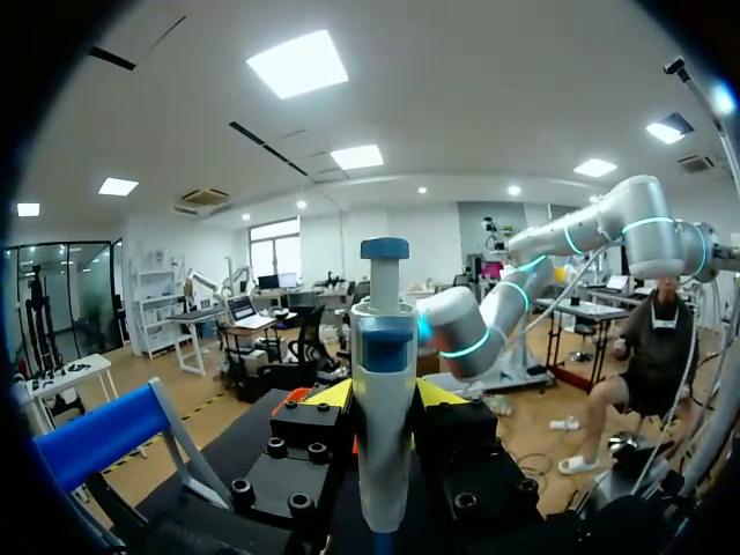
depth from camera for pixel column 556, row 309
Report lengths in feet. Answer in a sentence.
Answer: It's 6.2ft away.
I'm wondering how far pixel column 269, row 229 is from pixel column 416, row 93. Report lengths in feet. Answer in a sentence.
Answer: The distance is about 16.4ft.
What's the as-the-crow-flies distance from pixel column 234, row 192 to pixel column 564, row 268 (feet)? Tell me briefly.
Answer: Close to 18.7ft.
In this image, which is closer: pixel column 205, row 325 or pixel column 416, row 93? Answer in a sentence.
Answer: Pixel column 416, row 93 is nearer.
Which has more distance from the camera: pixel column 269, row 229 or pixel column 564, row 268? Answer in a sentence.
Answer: Pixel column 269, row 229 sits farther back.
